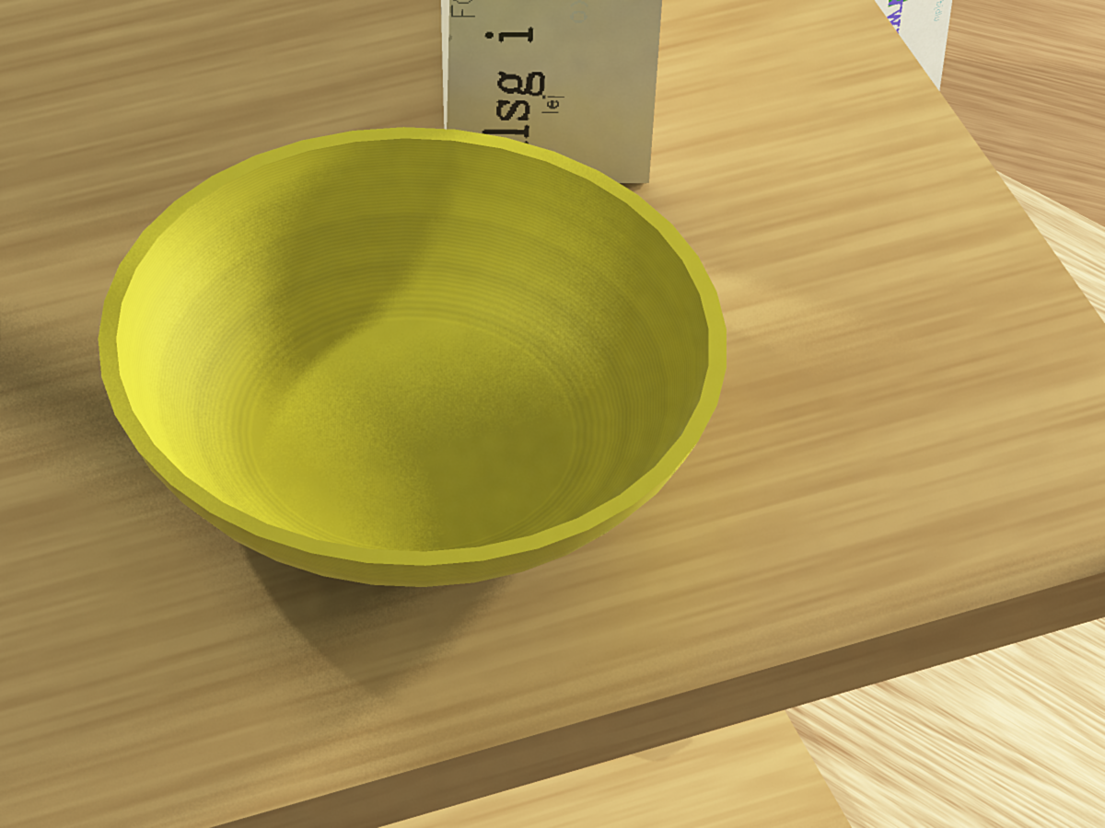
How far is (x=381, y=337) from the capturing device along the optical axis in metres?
0.670

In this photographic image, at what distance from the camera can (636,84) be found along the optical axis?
0.688 m

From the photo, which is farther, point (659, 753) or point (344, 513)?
point (659, 753)

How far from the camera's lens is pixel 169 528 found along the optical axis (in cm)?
64.1

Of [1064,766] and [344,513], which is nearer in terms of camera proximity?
[344,513]

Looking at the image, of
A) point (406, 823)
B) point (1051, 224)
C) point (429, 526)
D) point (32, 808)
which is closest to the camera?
point (32, 808)

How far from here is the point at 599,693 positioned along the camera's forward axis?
0.619 metres

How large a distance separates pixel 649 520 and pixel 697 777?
9.77 inches

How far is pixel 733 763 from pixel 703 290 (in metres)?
0.263

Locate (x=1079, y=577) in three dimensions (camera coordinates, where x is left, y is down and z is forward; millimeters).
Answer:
(-88, 27, 641)

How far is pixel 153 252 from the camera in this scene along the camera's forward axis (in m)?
0.650

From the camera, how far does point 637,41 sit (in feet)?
2.235

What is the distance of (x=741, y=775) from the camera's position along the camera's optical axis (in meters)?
0.886

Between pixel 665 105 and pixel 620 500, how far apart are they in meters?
0.132

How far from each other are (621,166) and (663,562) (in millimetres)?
94

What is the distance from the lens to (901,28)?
3.315ft

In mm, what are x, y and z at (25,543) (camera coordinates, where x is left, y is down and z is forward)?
(88, 22, 638)

